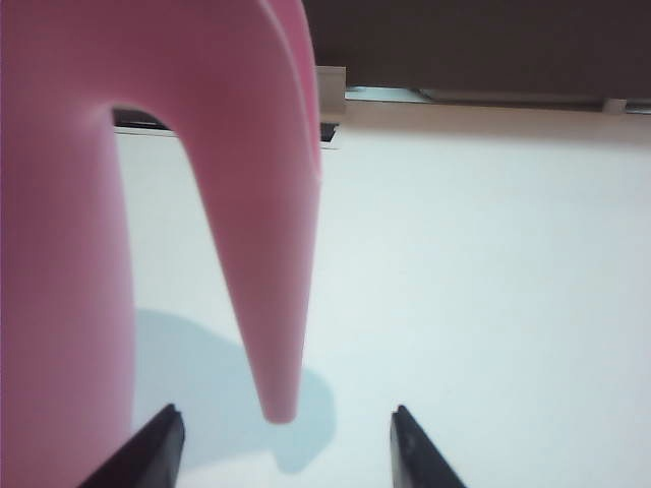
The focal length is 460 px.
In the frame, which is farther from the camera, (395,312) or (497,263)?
(497,263)

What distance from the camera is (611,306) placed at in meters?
0.292

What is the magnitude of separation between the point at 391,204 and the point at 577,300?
0.163m

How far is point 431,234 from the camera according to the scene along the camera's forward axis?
36.1 cm

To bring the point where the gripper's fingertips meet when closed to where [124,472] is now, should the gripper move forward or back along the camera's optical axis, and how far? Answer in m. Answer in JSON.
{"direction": "back", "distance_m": 0.019}

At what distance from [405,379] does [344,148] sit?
0.996 feet

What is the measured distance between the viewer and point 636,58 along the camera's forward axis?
523mm

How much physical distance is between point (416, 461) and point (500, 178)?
15.49 inches

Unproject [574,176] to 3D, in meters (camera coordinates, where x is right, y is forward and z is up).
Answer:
(0.228, 0.436, 0.062)

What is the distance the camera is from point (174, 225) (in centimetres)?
37.8

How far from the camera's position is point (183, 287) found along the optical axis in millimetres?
314

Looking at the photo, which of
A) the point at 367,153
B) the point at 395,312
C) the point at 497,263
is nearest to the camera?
the point at 395,312

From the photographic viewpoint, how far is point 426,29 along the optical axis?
53.9 cm

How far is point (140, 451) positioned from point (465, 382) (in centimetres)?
20.0

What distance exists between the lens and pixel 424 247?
1.138 ft

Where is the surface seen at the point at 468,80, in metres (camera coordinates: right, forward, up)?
(0.168, 0.570, 0.198)

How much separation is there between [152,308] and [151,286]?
0.077ft

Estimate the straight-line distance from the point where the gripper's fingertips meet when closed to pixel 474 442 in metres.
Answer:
0.156

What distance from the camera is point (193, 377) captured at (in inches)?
9.92

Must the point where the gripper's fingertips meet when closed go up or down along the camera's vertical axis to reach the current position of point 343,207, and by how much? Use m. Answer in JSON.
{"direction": "up", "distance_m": 0.067}

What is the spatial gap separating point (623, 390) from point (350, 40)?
46.9cm

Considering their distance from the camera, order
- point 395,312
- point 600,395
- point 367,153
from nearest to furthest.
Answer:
point 600,395, point 395,312, point 367,153

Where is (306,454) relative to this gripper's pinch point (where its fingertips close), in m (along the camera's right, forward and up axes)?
(-0.002, 0.119, -0.061)

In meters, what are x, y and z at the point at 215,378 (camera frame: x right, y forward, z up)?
(-0.063, 0.251, -0.074)

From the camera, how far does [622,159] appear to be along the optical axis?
465mm

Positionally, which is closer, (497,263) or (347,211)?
(497,263)

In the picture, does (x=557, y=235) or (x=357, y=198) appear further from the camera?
(x=357, y=198)
